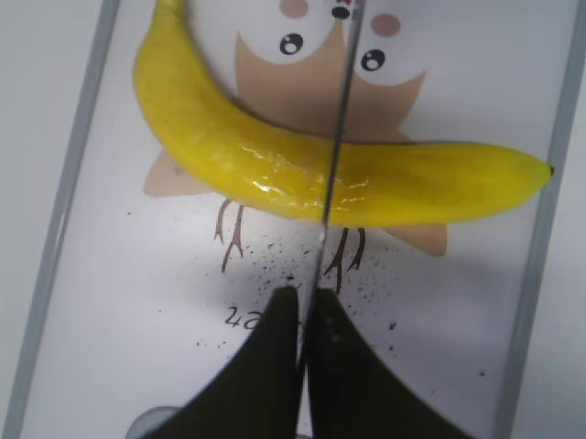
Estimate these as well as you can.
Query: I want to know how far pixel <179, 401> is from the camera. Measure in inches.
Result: 8.0
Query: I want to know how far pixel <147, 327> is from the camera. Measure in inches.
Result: 8.0
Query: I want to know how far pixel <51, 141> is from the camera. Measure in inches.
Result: 8.2
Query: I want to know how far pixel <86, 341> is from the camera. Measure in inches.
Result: 8.1
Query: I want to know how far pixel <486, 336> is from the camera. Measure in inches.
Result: 8.0
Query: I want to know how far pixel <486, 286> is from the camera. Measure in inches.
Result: 8.0
